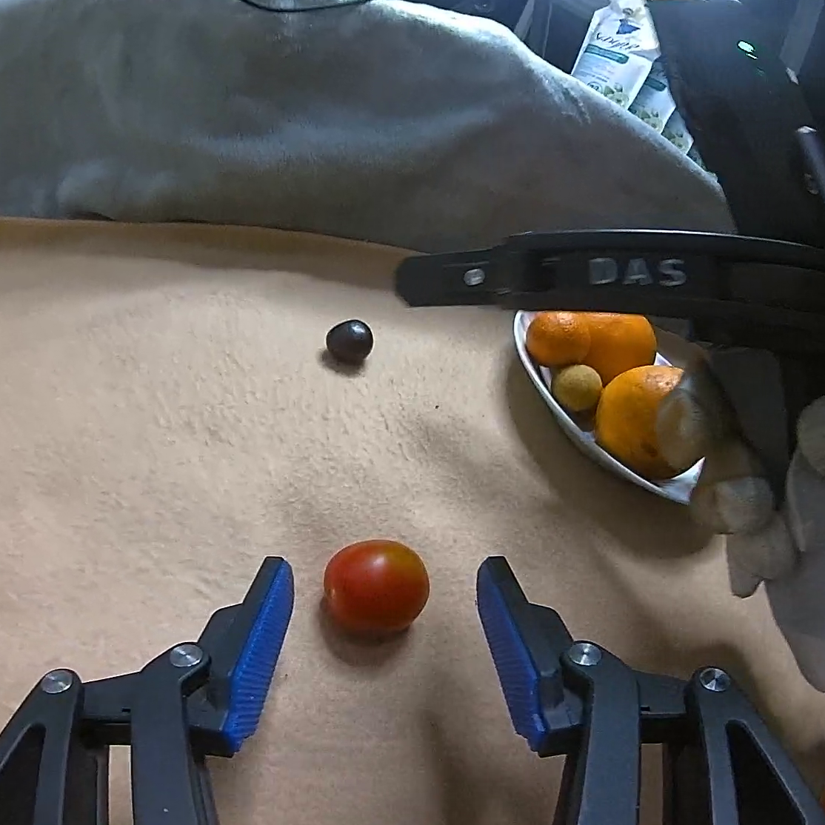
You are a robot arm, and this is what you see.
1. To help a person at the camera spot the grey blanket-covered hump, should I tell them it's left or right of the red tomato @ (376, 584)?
left
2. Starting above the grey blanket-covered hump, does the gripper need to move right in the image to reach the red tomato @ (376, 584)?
yes
